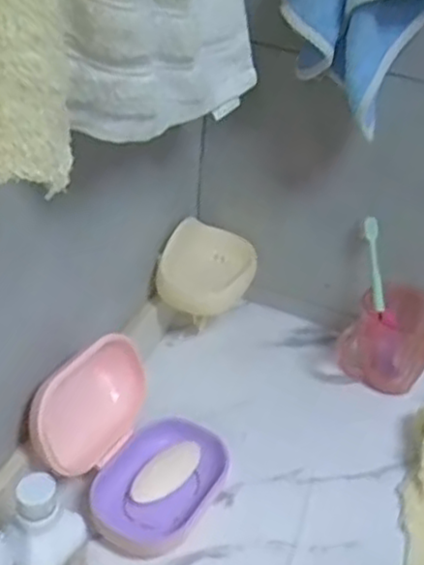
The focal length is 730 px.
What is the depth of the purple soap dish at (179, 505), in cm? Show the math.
Edges: (202, 426), (113, 546)
Actual size ~ 13.5 cm
Size in pixels = sqrt((202 - 113)**2 + (546 - 426)**2) = 149 px
Distance = focal length * actual size / size in pixels = 730 * 13.5 / 149 = 66.1 cm
